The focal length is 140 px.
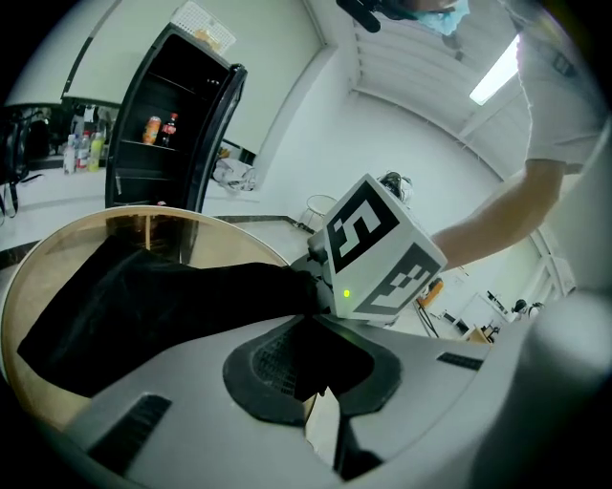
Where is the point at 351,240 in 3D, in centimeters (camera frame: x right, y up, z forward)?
(2.7, 0.1, 9.1)

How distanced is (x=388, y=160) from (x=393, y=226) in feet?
8.44

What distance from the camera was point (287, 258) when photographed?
55.85 inches

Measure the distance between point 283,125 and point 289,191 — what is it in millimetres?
968

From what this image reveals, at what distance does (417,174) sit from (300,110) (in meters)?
1.93

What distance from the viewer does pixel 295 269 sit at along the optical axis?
0.586 feet

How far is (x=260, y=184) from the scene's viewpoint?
156.2cm

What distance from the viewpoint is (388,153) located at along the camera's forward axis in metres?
1.91

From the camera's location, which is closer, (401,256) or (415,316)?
(401,256)

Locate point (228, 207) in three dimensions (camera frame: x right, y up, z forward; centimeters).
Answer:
(-80.3, 34.2, 129.8)

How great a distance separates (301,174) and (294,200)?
46.9cm

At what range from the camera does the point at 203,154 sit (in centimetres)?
48.7

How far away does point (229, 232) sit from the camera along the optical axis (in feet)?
1.40

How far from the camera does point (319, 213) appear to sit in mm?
2087

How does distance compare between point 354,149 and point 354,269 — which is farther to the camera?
point 354,149

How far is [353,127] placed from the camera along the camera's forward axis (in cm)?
196.3

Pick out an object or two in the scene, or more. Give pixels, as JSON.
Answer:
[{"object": "black cloth", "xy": [172, 298]}]

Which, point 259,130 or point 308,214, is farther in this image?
point 308,214
